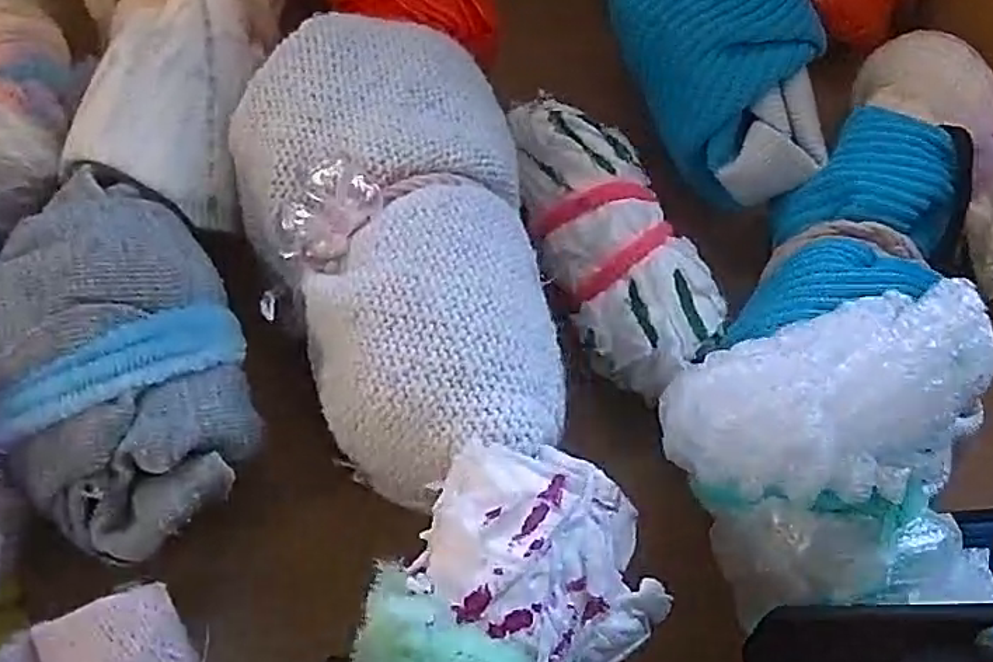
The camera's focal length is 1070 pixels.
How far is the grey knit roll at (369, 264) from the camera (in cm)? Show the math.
Physical size ≈ 4.3 cm
Opposite edges: (284, 301), (519, 201)
Size in pixels = √((519 − 284)² + (301 − 201)²) = 255 px
Depth = focal length × physical size / size in pixels = 1070 × 4.3 / 255 = 18.0 cm
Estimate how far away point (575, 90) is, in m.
0.24
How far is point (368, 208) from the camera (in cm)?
16.8
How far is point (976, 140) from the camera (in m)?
0.23
